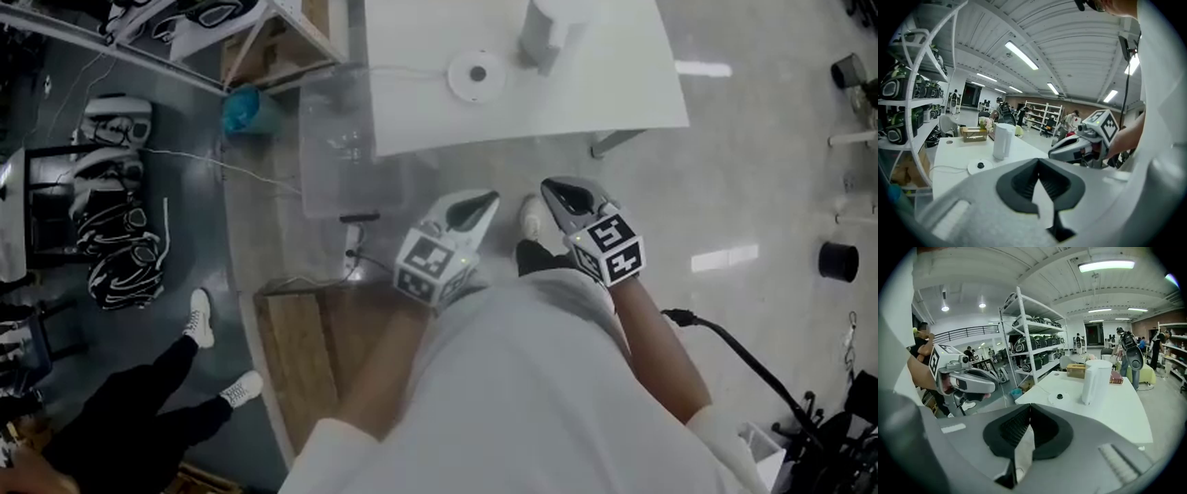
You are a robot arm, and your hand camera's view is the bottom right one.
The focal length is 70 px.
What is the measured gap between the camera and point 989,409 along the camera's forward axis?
3.485 ft

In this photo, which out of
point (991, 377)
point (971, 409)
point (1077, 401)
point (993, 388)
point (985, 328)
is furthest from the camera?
point (985, 328)

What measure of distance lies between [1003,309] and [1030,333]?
868mm

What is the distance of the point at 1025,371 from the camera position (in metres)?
1.364

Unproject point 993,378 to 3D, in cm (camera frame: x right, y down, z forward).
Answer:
(-8.3, 2.2, 15.1)

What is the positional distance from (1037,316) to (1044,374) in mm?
1144

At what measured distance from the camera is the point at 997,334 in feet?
21.364

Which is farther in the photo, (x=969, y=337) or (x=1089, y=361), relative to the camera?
(x=969, y=337)

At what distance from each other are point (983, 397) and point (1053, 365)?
1.470 metres

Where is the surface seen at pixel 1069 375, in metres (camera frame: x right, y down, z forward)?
(0.384, 0.074, 0.674)

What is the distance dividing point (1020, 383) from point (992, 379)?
1.362m

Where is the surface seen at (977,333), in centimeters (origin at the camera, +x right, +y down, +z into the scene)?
(-472.5, -307.5, 519.2)

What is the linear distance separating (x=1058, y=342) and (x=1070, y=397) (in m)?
1.713

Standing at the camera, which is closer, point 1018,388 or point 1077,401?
point 1077,401

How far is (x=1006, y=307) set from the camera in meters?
1.029

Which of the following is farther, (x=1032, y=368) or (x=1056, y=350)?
(x=1056, y=350)

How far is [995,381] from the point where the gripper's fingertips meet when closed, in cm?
8.1

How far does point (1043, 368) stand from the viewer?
138.6cm

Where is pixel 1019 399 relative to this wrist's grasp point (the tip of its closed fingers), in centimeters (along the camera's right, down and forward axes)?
(-8.0, 17.3, 39.8)

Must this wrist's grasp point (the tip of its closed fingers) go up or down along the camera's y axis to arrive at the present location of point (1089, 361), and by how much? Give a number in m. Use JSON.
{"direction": "up", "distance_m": 0.094}

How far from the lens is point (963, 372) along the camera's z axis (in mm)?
130

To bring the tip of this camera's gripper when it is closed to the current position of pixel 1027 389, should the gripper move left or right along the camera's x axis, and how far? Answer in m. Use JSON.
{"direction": "left", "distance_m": 0.069}

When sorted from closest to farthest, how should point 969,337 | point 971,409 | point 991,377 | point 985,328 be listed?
point 991,377, point 971,409, point 969,337, point 985,328

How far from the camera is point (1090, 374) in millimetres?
239

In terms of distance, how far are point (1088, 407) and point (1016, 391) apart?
4.443 feet

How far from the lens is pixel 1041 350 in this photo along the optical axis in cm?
116.5

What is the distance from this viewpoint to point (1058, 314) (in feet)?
5.377
